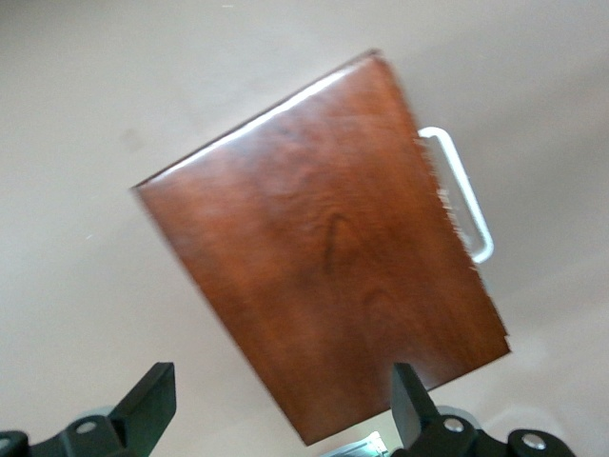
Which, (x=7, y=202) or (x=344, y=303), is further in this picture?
(x=7, y=202)

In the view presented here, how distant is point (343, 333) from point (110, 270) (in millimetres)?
405

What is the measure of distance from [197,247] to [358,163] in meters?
0.17

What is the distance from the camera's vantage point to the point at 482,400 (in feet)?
2.17

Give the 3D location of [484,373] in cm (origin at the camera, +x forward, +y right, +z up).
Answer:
(64.6, 31.3, -24.9)

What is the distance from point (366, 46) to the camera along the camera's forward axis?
503 millimetres

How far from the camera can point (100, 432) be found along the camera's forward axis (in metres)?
0.10

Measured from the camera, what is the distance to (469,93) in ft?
1.71

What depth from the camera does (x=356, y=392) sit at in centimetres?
40.6

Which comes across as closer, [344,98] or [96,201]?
[344,98]

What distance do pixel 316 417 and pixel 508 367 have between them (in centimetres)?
41.5

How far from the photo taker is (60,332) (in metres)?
0.61

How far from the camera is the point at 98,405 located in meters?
0.65

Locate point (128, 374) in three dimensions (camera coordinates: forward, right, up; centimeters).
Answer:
(63.2, -30.8, -24.5)

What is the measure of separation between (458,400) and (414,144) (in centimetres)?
53.1

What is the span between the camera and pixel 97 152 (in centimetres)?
53.6

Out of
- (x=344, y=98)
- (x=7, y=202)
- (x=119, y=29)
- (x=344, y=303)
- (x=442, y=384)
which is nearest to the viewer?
(x=344, y=98)
